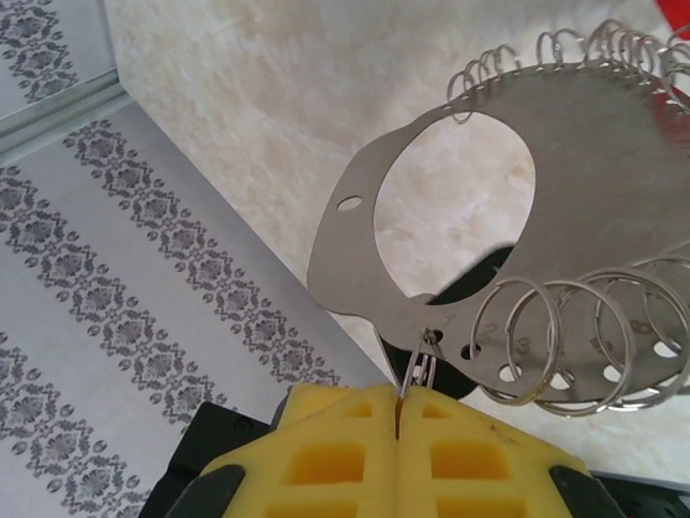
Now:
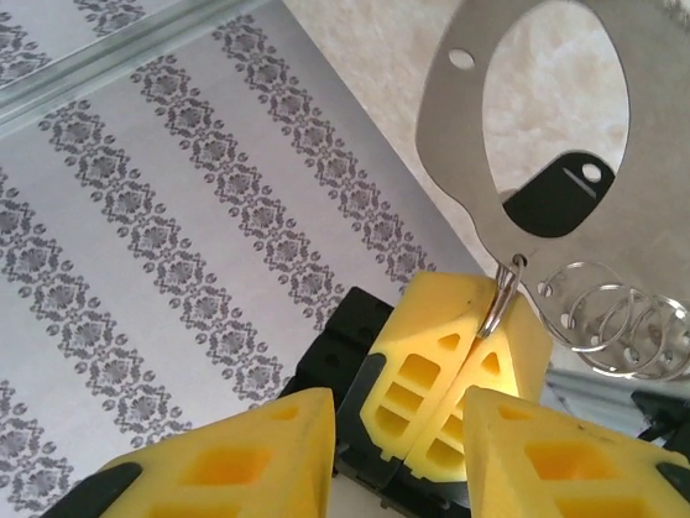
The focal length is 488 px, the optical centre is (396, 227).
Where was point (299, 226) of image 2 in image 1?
[172, 337]
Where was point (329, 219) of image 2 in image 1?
[205, 325]
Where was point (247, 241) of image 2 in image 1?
[111, 361]
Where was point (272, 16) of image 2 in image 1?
[131, 120]
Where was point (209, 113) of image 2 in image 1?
[61, 225]
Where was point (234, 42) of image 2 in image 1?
[89, 148]
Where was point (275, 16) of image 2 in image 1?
[133, 120]
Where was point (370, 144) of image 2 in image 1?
[244, 241]
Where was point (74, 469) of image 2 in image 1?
out of view
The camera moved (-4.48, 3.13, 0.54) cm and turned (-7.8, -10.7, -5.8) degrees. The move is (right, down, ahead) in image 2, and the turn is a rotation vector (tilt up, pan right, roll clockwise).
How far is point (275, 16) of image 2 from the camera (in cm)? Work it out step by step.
Same point in image 1: (133, 120)
Lens distortion: small
With the camera's turn undone = (133, 120) rotated by (7.8, 10.7, 5.8) degrees = (247, 38)
Disparity in x = 247 - 275 = -28 px
Pixels from centre = 247 - 396 = -149 px
Depth = (focal length * move right - pixels from centre * move ahead) / disparity = (488 * (-4.48) - (-149) * 0.54) / (-28) = (-2186.24 - (-80.46)) / (-28) = -2105.78 / (-28) = 75.2 cm
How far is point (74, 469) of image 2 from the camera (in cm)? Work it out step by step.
Same point in image 1: out of view, so can't triangulate
Depth by eye ~ 60.2 cm
